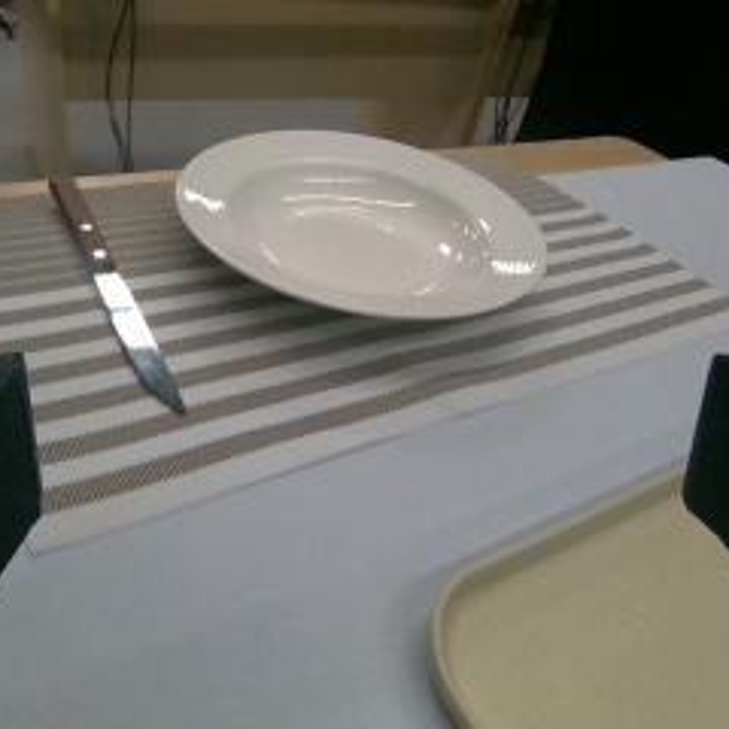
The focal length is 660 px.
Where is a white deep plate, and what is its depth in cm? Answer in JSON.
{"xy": [356, 217], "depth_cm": 42.2}
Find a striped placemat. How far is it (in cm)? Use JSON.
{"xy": [256, 378], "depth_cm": 30.5}
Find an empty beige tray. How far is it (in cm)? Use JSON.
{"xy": [651, 639], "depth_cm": 22.8}
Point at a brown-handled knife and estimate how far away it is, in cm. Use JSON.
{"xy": [116, 299], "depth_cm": 33.0}
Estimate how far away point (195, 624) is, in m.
0.21
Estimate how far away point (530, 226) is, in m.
0.39
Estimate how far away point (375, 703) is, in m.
0.20
